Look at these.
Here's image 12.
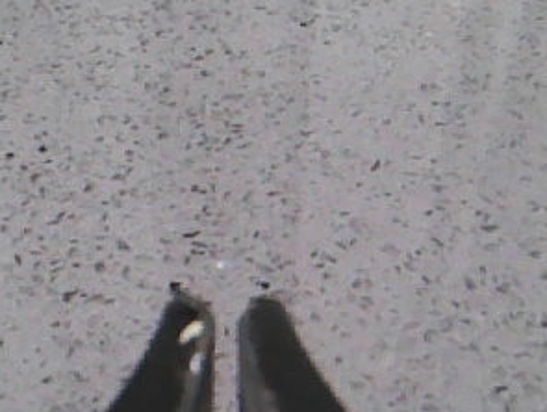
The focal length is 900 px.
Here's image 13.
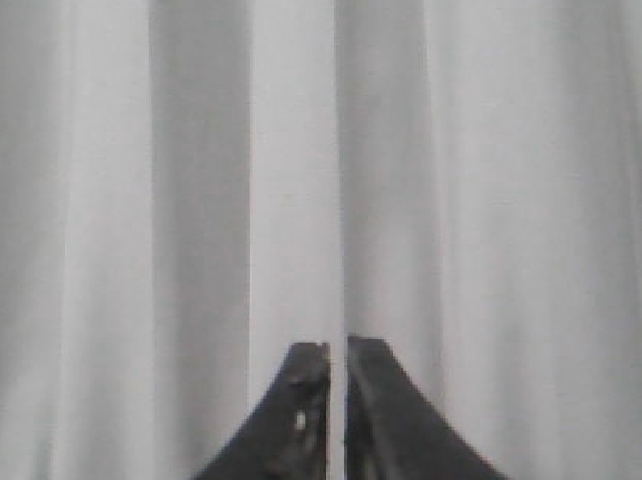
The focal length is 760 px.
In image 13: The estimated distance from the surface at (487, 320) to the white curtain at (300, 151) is 228 millimeters.
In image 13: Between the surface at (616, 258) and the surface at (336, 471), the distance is 622 millimeters.
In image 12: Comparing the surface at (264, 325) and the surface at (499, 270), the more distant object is the surface at (499, 270).
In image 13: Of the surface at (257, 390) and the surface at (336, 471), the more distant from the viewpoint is the surface at (257, 390).
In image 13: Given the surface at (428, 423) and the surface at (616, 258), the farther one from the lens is the surface at (616, 258).
